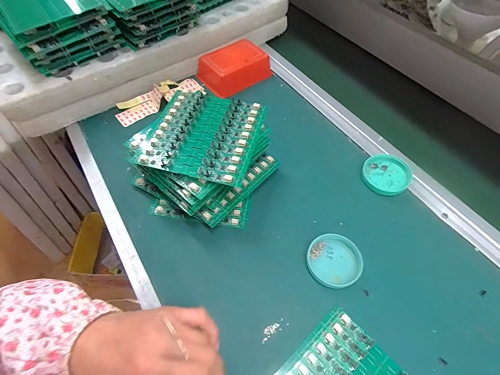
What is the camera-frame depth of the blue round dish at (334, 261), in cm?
35.0
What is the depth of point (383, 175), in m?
0.410
